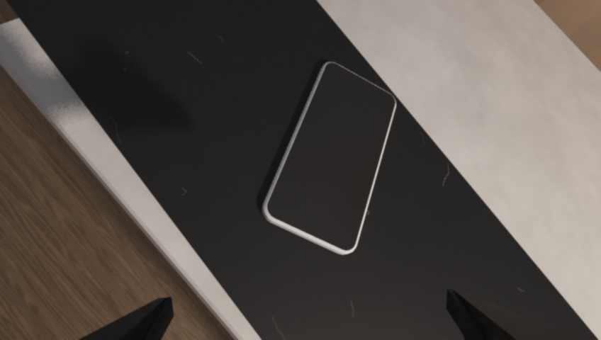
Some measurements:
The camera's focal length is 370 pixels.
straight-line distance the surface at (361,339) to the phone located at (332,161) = 0.132 m.
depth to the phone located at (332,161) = 0.291 m.
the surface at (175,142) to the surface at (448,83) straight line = 0.284 m.
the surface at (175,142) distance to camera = 0.263 m.
